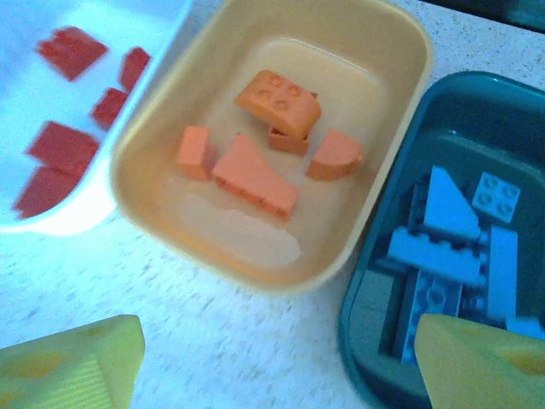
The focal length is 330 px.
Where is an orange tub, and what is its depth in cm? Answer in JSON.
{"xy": [400, 51], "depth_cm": 26.8}
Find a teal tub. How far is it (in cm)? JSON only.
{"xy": [370, 324], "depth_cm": 24.3}
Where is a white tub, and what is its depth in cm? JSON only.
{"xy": [77, 226], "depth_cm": 24.3}
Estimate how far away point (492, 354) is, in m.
0.067
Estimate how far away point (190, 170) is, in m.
0.256
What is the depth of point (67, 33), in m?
0.291
